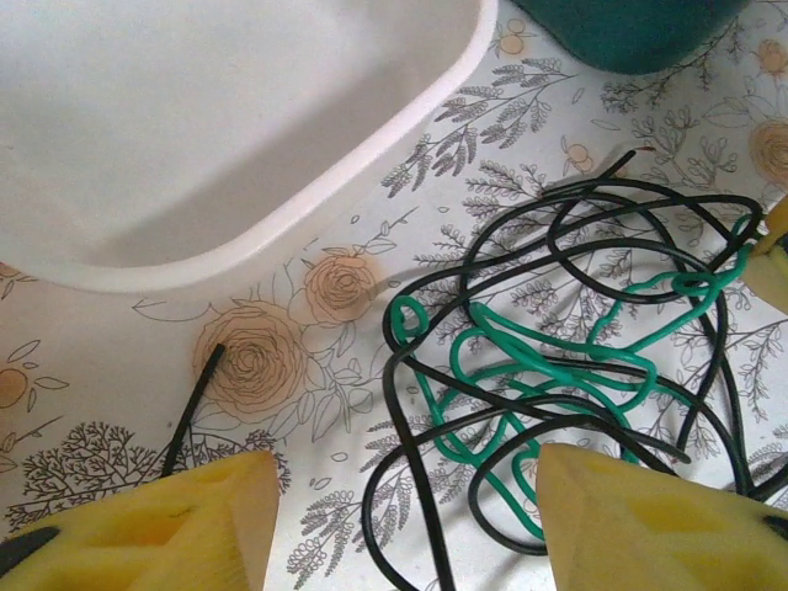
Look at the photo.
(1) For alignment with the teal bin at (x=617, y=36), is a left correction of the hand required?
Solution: no
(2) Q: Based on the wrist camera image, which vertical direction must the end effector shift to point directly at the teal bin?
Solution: up
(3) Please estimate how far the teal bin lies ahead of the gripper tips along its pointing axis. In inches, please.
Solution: 6.0 inches
